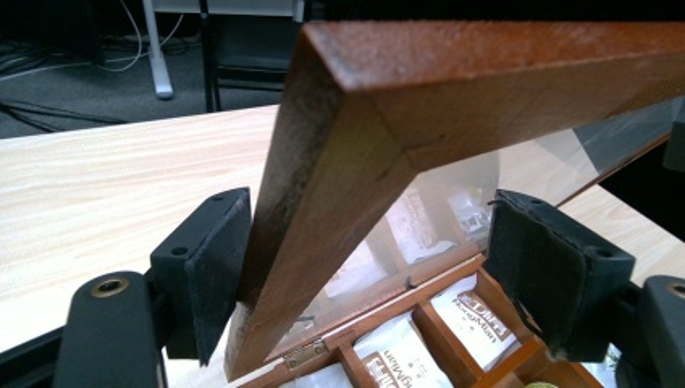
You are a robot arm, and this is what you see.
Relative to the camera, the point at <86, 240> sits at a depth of 282 mm.
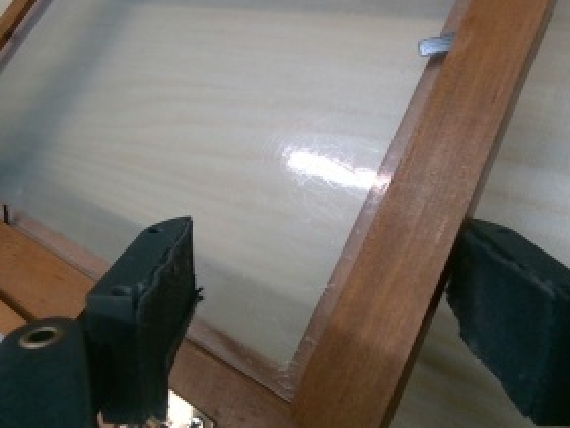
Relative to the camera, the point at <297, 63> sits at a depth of 191 mm.
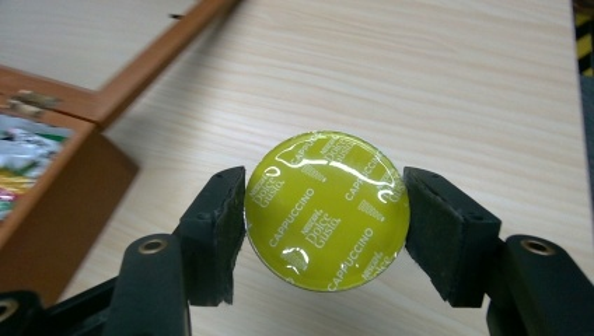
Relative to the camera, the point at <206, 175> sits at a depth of 196 mm.
